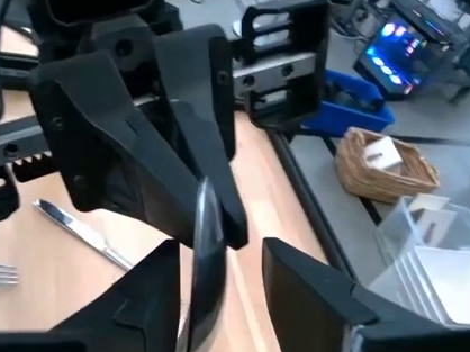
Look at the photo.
Break down the path from the hand to the slim silver utensil at pixel (205,254) into its three gripper-frame parts. Use meters.
Left 0.006 m; up 0.013 m; back 0.021 m.
